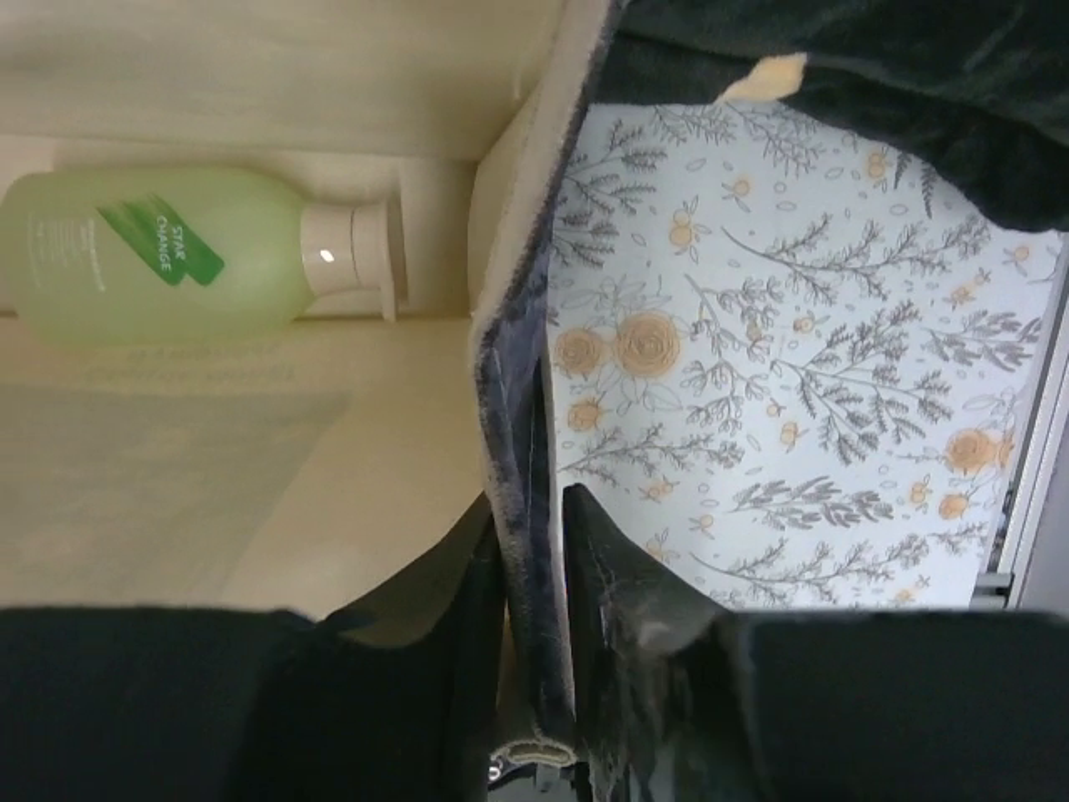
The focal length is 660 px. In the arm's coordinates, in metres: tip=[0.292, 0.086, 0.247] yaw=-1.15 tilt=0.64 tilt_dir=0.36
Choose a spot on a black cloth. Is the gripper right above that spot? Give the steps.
Black cloth: pixel (956, 82)
Where the gripper would land: (523, 344)
Error right in the image ≈ 0.174 m
Error up in the image ≈ 0.119 m
Image right, in the arm's axes = (cos(yaw), sin(yaw)) = (cos(-1.15), sin(-1.15)) = (0.408, -0.913)
Image up, in the arm's axes = (-sin(yaw), cos(yaw)) = (0.913, 0.408)
Move = error right · image right + error up · image up = 0.174 · (0.408, -0.913) + 0.119 · (0.913, 0.408) = (0.180, -0.110) m
Goal = tip + move = (0.292, 0.086) + (0.180, -0.110) = (0.472, -0.024) m
Distance to move = √(0.180² + (-0.110)²) = 0.211 m
Lined up (within 0.02 m)? 0.211 ≥ 0.02, so no
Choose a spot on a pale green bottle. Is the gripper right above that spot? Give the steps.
Pale green bottle: pixel (127, 254)
Where the gripper would land: (523, 344)
Error right in the image ≈ -0.183 m
Error up in the image ≈ 0.053 m
Image right, in the arm's axes = (cos(yaw), sin(yaw)) = (cos(-1.15), sin(-1.15)) = (0.408, -0.913)
Image up, in the arm's axes = (-sin(yaw), cos(yaw)) = (0.913, 0.408)
Move = error right · image right + error up · image up = -0.183 · (0.408, -0.913) + 0.053 · (0.913, 0.408) = (-0.026, 0.189) m
Goal = tip + move = (0.292, 0.086) + (-0.026, 0.189) = (0.266, 0.275) m
Distance to move = √((-0.026)² + 0.189²) = 0.191 m
Lined up (within 0.02 m)? 0.191 ≥ 0.02, so no
